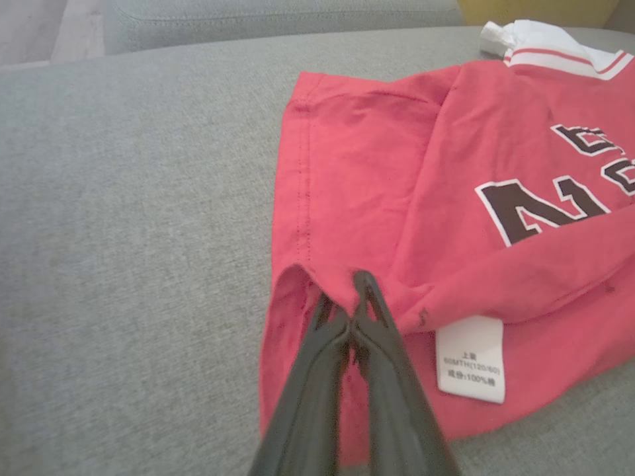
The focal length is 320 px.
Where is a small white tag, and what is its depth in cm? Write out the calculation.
Pixel: (469, 341)
Edge pixels: (468, 317), (471, 397)
Span in pixels = √((471 - 468)² + (397 - 317)²) = 80 px
Physical span ≈ 2.9 cm
Depth = focal length × physical span / span in pixels = 320 × 2.9 / 80 = 11.6 cm
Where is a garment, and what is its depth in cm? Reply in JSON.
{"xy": [527, 182], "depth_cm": 18.3}
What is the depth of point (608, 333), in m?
0.14
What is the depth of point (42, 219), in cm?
14.5
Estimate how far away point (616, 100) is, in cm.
25.4
